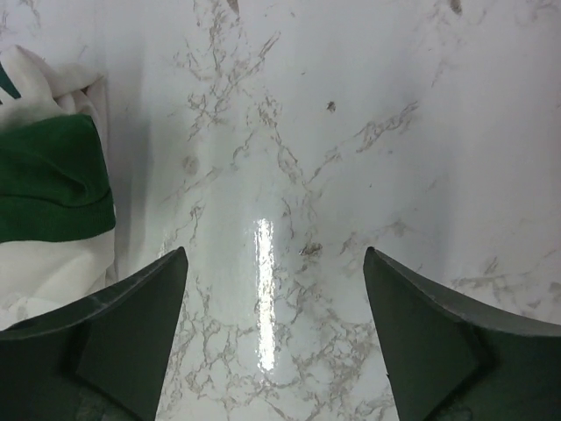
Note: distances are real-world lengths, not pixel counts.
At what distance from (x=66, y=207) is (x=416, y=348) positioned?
0.174 metres

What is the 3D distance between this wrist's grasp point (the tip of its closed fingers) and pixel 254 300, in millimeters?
72

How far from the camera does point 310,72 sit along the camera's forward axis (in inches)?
7.86

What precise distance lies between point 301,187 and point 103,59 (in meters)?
0.177

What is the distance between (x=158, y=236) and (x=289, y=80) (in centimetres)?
13.3

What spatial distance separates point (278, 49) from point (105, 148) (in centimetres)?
13.9

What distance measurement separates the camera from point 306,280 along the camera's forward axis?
0.658 ft

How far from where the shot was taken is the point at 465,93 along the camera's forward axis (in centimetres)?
17.5

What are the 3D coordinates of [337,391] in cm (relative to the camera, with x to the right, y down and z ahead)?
(3.4, 10.3, 19.5)

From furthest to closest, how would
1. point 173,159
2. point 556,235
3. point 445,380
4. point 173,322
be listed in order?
point 173,159
point 556,235
point 173,322
point 445,380

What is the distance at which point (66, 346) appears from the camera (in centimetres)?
6.7

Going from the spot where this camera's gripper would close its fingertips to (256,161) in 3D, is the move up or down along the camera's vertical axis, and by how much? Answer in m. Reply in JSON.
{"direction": "up", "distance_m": 0.051}

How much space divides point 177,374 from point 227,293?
0.226ft

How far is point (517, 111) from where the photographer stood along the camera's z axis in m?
0.167

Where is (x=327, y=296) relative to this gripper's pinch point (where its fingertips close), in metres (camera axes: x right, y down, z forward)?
(0.030, 0.028, 0.048)

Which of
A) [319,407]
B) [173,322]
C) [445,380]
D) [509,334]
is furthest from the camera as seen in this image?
[319,407]

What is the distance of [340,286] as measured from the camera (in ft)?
0.638

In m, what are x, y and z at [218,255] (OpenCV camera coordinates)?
(-0.038, 0.028, 0.218)

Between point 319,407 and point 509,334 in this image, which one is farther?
point 319,407

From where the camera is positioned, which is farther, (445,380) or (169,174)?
(169,174)

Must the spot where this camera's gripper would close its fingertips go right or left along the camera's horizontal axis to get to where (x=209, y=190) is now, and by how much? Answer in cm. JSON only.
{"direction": "left", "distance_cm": 4.2}

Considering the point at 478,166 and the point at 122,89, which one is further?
the point at 122,89

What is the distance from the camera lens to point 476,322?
7.4 centimetres

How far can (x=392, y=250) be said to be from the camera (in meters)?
0.186

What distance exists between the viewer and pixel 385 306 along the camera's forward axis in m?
0.124

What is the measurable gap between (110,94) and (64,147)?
0.306 ft

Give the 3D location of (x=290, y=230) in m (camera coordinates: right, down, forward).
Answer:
(0.007, 0.011, 0.204)
